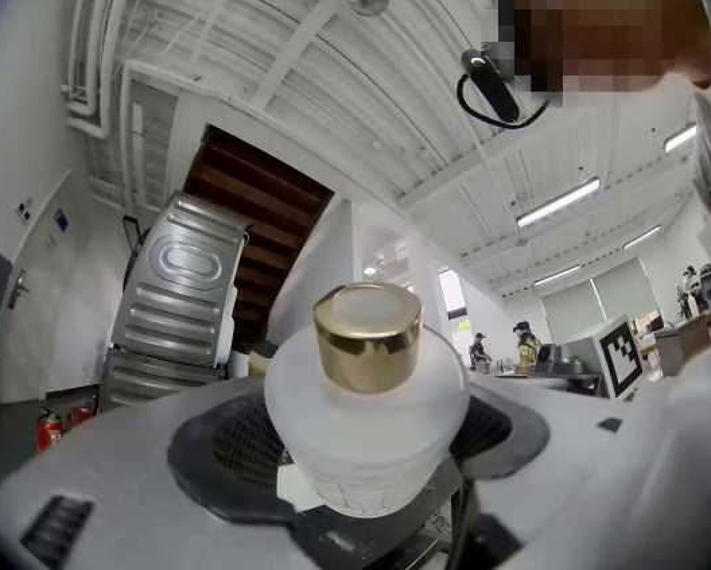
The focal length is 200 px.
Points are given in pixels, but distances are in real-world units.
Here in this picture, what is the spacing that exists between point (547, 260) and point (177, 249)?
6001mm

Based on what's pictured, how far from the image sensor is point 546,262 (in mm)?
3608

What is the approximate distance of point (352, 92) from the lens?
1152mm

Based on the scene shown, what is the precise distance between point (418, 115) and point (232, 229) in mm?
1660

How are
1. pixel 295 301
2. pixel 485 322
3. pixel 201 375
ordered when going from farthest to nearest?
pixel 485 322 > pixel 295 301 > pixel 201 375

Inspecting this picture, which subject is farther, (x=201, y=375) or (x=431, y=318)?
(x=431, y=318)

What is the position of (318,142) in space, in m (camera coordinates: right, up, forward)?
(-0.322, 1.192, 1.458)

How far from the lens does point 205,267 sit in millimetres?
897

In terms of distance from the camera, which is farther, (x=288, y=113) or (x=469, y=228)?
(x=469, y=228)

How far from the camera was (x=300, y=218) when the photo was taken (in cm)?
200.3

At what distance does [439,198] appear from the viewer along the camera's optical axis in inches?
85.74

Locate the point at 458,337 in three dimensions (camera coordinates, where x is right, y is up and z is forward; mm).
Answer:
(3387, -1787, 6220)

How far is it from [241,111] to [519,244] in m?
3.510

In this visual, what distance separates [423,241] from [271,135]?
1.834 m

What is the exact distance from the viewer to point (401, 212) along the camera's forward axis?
2.103 m

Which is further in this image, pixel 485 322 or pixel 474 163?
pixel 485 322

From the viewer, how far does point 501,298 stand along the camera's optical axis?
18.145 feet

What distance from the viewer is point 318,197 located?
6.318ft

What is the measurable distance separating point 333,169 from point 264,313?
2007mm

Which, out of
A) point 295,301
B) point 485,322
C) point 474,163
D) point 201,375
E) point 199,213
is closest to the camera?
point 201,375

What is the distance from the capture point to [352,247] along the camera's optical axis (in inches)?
65.94

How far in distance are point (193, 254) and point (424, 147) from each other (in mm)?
1987

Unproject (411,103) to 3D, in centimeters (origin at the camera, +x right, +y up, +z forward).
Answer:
(43.6, 143.8, 121.9)
